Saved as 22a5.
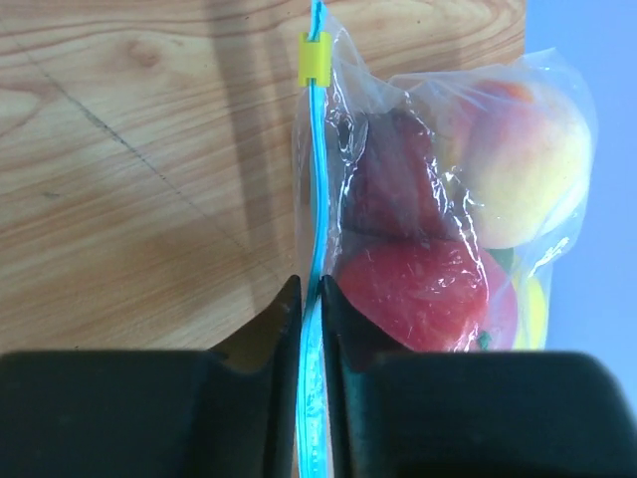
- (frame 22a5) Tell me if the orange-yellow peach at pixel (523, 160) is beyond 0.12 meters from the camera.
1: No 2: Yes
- 2
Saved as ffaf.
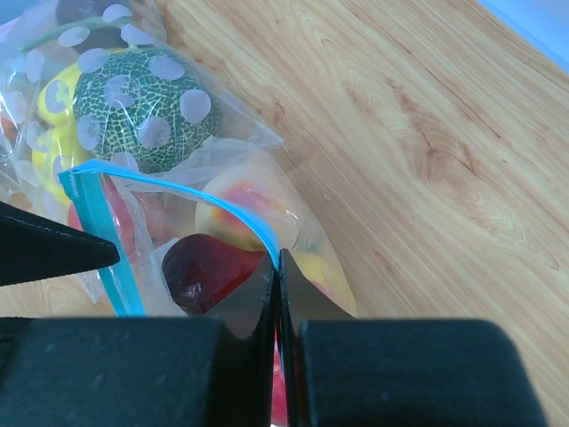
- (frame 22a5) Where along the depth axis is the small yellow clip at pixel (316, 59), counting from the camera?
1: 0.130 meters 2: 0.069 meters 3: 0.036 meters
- 1
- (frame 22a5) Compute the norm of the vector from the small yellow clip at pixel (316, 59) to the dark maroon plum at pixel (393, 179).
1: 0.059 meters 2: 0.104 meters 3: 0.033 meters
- 1
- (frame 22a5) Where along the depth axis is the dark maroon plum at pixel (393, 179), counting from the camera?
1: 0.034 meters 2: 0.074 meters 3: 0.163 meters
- 3
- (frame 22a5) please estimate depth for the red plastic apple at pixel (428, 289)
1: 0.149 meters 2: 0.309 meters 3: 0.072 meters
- 1
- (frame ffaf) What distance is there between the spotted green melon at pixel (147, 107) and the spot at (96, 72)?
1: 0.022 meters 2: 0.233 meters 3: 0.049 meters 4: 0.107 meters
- 3
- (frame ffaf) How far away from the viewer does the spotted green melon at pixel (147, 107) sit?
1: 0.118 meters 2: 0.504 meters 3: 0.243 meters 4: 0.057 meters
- 3
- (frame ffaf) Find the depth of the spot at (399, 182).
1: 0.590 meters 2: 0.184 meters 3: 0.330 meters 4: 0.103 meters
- 3
